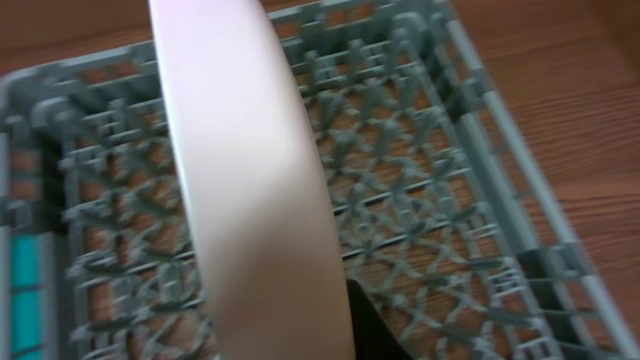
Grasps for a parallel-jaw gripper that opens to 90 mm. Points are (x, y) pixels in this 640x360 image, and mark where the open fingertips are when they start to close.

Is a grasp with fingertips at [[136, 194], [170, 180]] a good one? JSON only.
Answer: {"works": false, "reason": "misses"}

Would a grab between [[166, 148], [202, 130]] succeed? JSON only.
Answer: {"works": false, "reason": "misses"}

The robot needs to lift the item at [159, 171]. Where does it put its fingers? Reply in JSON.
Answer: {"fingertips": [[138, 178], [158, 154]]}

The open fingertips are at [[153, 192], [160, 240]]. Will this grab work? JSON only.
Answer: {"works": true}

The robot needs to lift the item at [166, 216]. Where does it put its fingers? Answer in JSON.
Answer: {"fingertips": [[154, 227], [170, 199]]}

